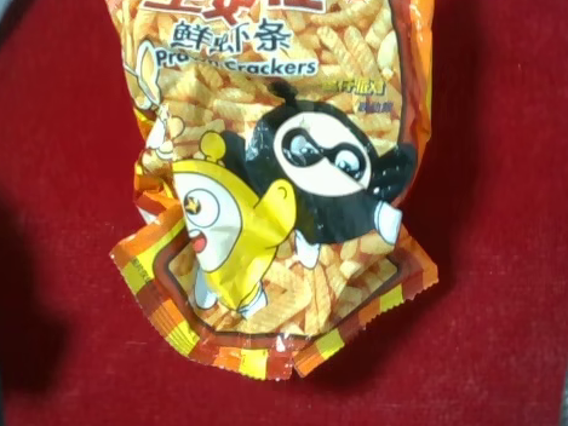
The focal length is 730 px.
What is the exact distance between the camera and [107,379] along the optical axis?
1.149 ft

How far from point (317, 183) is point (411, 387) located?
112mm

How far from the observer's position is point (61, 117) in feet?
1.21

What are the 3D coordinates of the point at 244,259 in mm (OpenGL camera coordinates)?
(-16, -19, -296)

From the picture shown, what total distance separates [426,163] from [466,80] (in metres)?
0.04

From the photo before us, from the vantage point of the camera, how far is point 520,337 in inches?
13.12

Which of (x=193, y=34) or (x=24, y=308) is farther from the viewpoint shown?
(x=24, y=308)

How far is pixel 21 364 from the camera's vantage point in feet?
1.17

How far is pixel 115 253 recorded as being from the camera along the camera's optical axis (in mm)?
290

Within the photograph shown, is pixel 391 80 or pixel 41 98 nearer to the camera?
pixel 391 80

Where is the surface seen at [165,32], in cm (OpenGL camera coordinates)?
(-4.6, 7.1, -28.2)

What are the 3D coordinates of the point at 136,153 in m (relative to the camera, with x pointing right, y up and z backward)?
(-0.074, 0.030, -0.362)

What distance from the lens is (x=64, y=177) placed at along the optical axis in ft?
1.20

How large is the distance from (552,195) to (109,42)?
227mm

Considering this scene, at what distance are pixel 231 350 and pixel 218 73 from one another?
0.371 ft

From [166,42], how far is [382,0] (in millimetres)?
89

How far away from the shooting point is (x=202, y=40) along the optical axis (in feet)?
0.92

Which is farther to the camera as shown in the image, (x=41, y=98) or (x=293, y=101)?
(x=41, y=98)

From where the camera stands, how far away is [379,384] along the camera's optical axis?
0.34m

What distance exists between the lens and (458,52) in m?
0.35

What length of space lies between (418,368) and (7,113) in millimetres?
239
